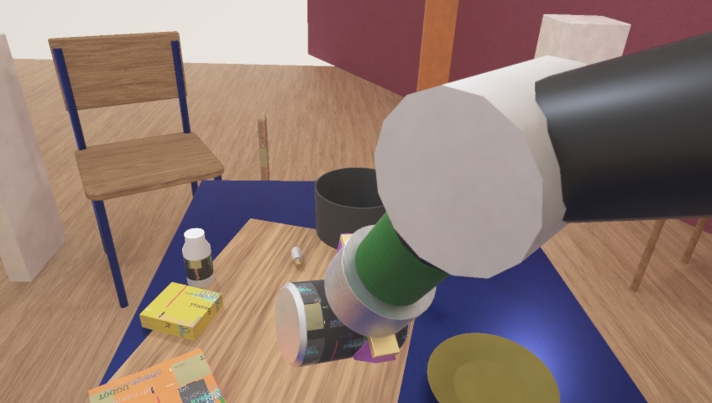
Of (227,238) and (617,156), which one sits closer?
(617,156)

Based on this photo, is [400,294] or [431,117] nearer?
[431,117]

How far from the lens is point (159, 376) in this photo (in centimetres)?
59.8

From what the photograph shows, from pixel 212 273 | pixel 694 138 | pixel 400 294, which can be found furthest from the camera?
pixel 212 273

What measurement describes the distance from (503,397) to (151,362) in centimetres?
46.1

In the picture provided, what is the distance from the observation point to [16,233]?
1.726m

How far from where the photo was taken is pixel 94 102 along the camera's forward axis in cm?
173.8

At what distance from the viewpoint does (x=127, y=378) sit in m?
0.594

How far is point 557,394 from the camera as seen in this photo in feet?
1.965

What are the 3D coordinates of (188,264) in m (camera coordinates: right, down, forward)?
(-0.263, 0.098, 0.761)

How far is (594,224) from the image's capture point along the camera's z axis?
2.348 meters

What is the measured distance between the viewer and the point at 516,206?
215 millimetres

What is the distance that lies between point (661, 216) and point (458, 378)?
487 mm

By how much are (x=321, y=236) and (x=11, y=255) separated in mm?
1463

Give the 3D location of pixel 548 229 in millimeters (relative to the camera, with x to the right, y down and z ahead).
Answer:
(89, 13, 225)

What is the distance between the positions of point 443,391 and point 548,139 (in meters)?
0.473

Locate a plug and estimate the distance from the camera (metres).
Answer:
(297, 257), 0.836 metres

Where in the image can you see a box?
(181, 311)

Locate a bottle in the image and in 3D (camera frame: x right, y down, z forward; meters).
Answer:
(197,259), at (-0.247, 0.090, 0.755)

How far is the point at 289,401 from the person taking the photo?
598mm
